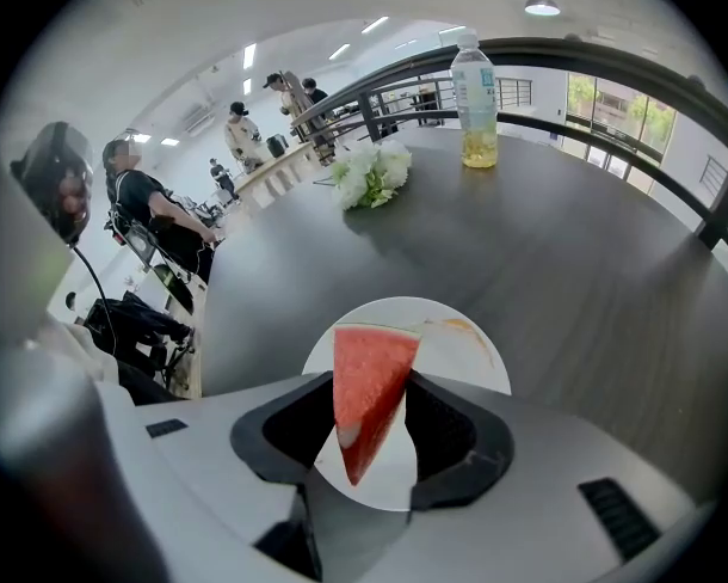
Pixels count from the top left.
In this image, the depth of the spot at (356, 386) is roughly 8 centimeters.
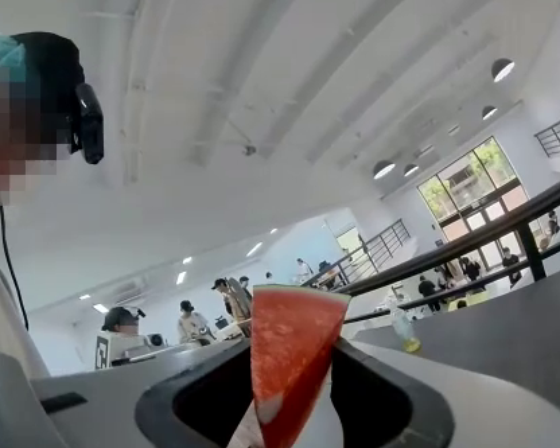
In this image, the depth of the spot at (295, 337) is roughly 8 centimeters.
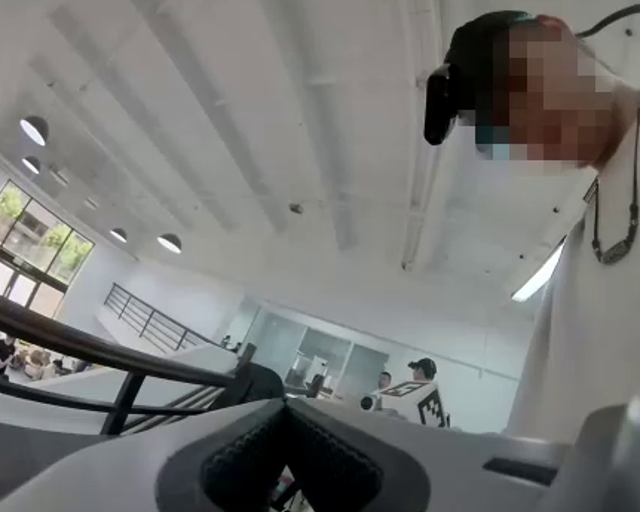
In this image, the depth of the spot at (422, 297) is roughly 361 centimeters.
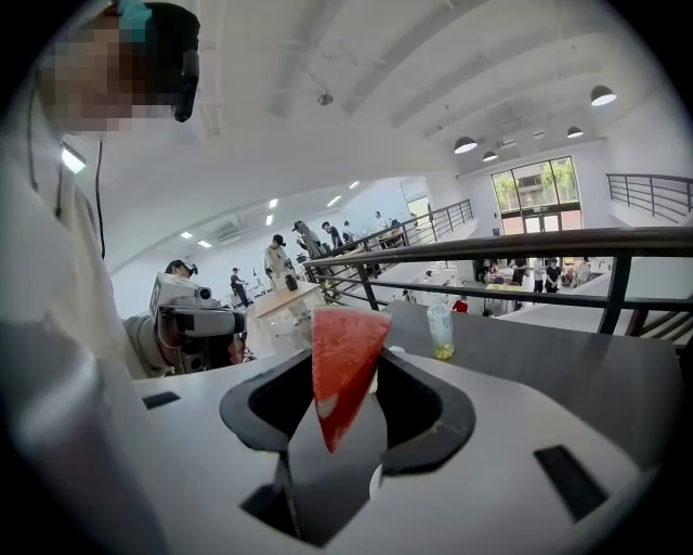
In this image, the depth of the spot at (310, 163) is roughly 261 centimeters.
